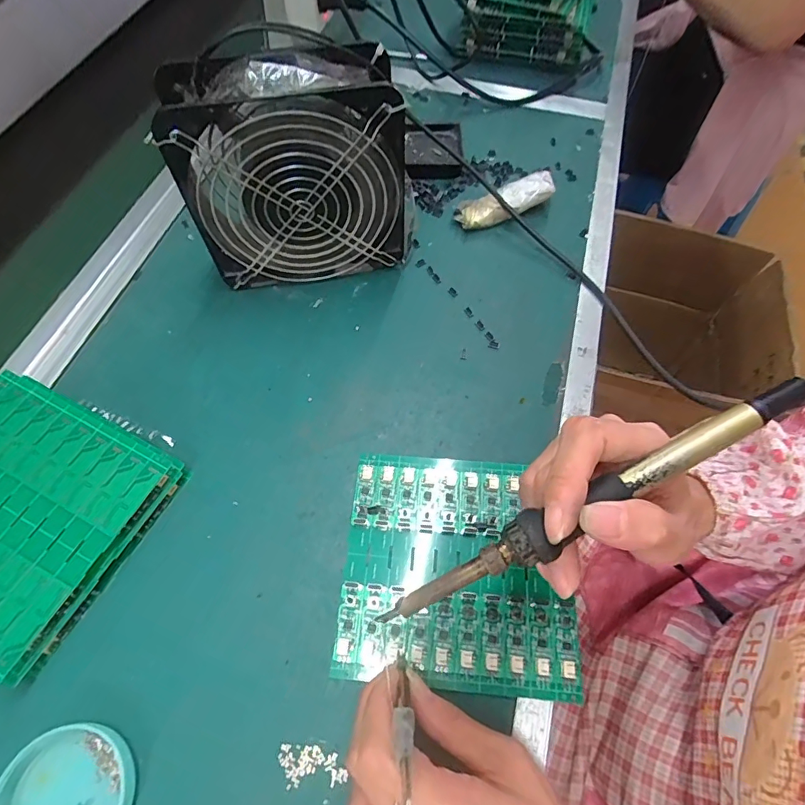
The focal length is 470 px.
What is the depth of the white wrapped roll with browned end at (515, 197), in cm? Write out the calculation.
Edges: (456, 222), (553, 181)
Real span ≈ 9.5 cm
Apparent span = √((553 - 456)² + (222 - 181)²) = 105 px
Depth = focal length · real span / apparent span = 470 · 9.5 / 105 = 42.5 cm
